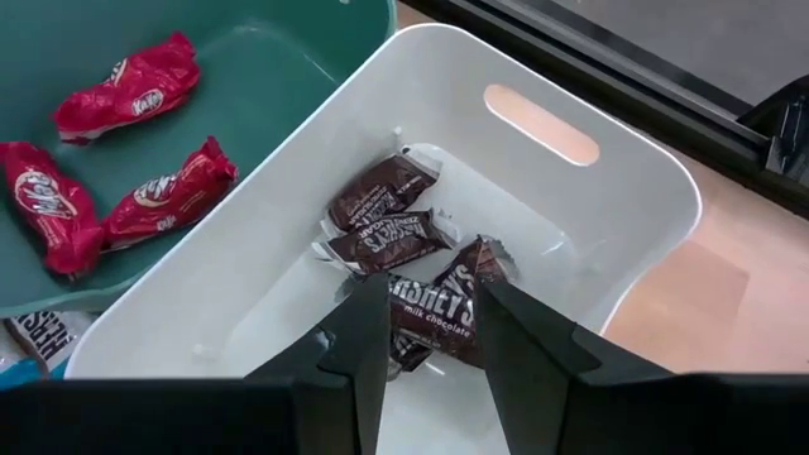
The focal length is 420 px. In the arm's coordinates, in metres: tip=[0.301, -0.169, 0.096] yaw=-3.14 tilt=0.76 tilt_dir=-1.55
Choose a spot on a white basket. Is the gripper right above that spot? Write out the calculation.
White basket: pixel (588, 221)
Where the gripper would land: (428, 337)
Error right in the picture ≈ 0.077 m
Error up in the picture ≈ 0.054 m
Picture right, in the arm's axes = (cos(yaw), sin(yaw)) = (cos(-3.14), sin(-3.14)) = (-1.000, -0.002)
Picture up, in the arm's axes = (-sin(yaw), cos(yaw)) = (0.002, -1.000)
Move = error right × picture right + error up × picture up = 0.077 × (-1.000, -0.002) + 0.054 × (0.002, -1.000) = (-0.077, -0.054) m
New position = tip + move = (0.301, -0.169) + (-0.077, -0.054) = (0.224, -0.223) m
Length of the move = √((-0.077)² + (-0.054)²) = 0.094 m
Lined up (within 0.02 m)? 0.094 ≥ 0.02, so no
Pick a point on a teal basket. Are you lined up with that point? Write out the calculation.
Teal basket: pixel (282, 48)
Where the gripper would land: (428, 337)
Error right in the picture ≈ -0.090 m
Error up in the picture ≈ 0.181 m
Picture right, in the arm's axes = (cos(yaw), sin(yaw)) = (cos(-3.14), sin(-3.14)) = (-1.000, -0.002)
Picture up, in the arm's axes = (-sin(yaw), cos(yaw)) = (0.002, -1.000)
Move = error right × picture right + error up × picture up = -0.090 × (-1.000, -0.002) + 0.181 × (0.002, -1.000) = (0.090, -0.181) m
New position = tip + move = (0.301, -0.169) + (0.090, -0.181) = (0.391, -0.350) m
Length of the move = √(0.090² + (-0.181)²) = 0.202 m
Lined up (within 0.02 m)? 0.202 ≥ 0.02, so no
